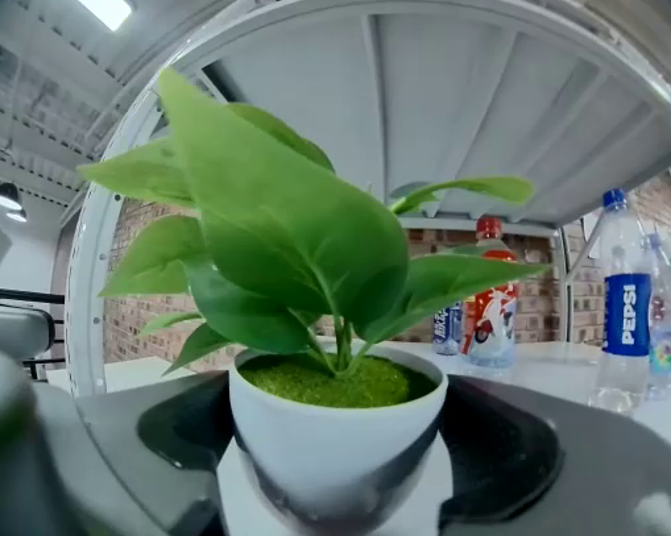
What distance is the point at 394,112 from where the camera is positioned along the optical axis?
262 mm

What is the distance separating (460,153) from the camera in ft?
1.054

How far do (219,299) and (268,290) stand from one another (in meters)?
0.020

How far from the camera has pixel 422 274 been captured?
0.071 meters

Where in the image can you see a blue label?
(624, 307)

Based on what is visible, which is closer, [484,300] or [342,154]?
[484,300]

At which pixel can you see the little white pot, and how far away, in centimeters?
[331, 445], 4.4 centimeters

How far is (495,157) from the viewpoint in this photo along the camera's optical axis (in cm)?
30.8

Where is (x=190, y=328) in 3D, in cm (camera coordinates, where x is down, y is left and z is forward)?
(28.0, 68.4, 80.1)

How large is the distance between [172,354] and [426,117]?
1.319 metres

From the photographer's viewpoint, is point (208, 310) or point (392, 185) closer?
point (208, 310)

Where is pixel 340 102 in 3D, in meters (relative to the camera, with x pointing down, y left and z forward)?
(-0.251, -0.006, 0.252)

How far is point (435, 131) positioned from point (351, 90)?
0.160 m

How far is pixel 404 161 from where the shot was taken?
0.377m

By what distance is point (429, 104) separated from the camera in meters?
0.236

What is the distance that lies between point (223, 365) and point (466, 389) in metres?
0.920

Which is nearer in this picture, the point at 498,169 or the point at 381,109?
the point at 381,109

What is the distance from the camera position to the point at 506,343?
15.6 centimetres

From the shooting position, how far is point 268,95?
0.784ft
